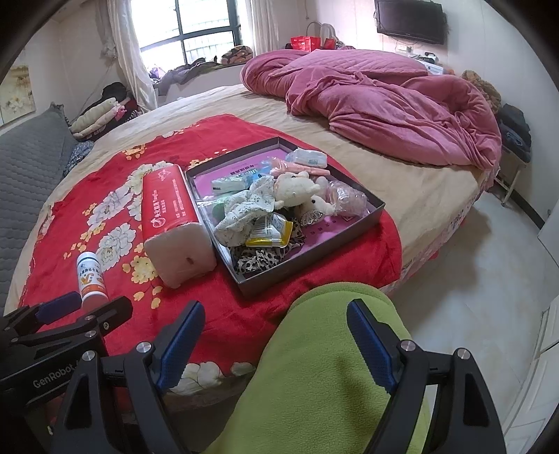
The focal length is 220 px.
dark shallow box (x, y): (x=244, y=283)
the red flowered blanket located at (x=244, y=314) depth value (centimeters): 22
depth reading for the surface at (x=179, y=86) (centimeters): 204
